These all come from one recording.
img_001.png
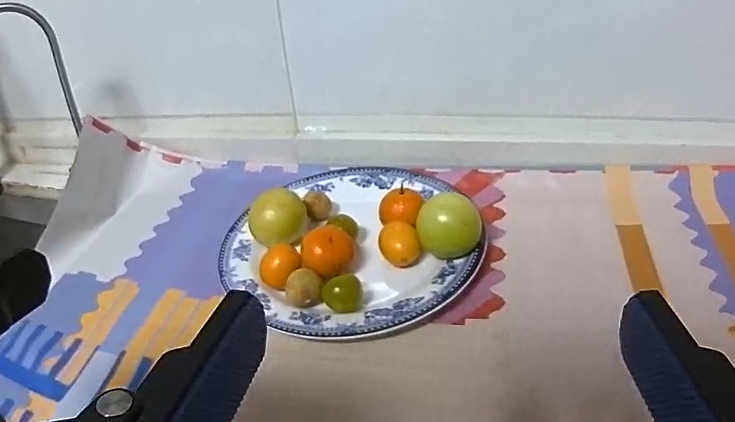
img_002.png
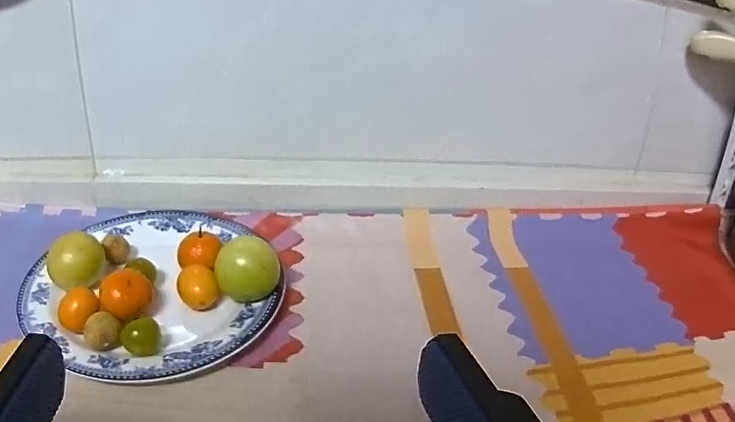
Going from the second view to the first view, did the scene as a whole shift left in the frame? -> no
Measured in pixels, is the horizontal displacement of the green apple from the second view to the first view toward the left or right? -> right
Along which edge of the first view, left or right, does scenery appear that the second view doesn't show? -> left
